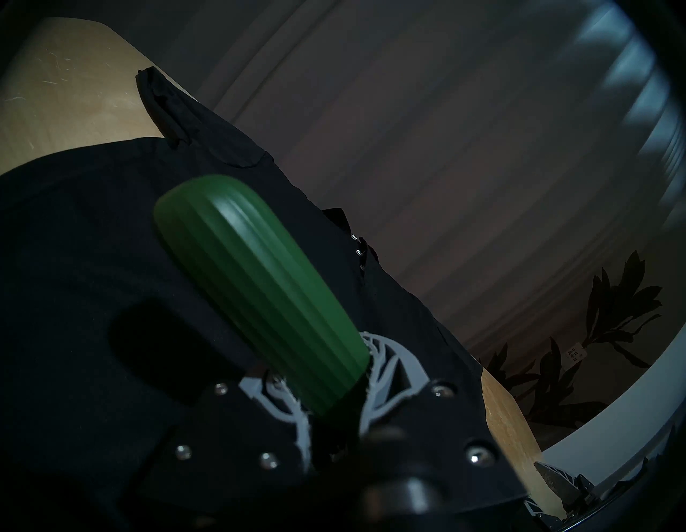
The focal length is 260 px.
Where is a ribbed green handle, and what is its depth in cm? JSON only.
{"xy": [225, 235], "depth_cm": 6.6}
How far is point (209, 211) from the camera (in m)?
0.064
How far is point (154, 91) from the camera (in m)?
0.223
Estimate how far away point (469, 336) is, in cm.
126.8
